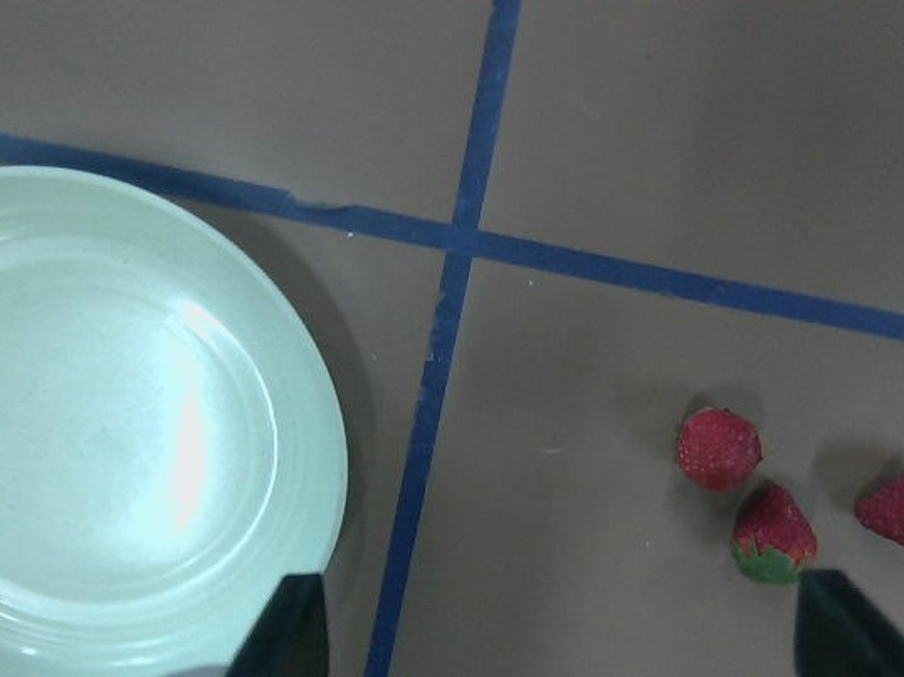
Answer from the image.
> Would cropping away the left half of this picture keep the part of the plate at pixel (150, 446) in view?
A: no
B: yes
A
> With pixel x increasing to the right, is the plate at pixel (150, 446)'s x-coordinate minus the image centre's x positive or negative?
A: positive
B: negative
B
